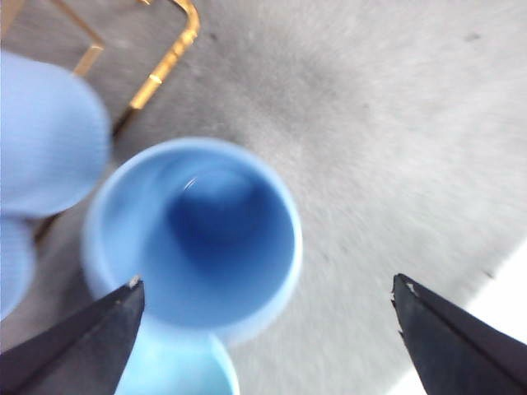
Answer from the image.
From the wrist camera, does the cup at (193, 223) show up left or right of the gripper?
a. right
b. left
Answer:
b
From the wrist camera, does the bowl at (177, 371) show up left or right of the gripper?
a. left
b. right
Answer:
a
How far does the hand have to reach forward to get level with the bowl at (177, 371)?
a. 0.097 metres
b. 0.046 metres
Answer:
a
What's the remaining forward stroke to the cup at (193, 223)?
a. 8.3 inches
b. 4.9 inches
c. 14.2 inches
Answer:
b
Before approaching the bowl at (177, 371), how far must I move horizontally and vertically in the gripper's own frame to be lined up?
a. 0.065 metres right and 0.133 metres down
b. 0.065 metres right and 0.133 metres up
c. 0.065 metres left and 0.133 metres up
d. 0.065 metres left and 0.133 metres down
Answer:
d
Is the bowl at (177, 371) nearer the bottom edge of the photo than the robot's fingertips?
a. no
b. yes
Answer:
b
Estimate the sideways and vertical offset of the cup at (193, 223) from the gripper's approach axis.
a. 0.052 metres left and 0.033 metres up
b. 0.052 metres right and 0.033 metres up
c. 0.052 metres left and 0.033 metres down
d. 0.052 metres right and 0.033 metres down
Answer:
c
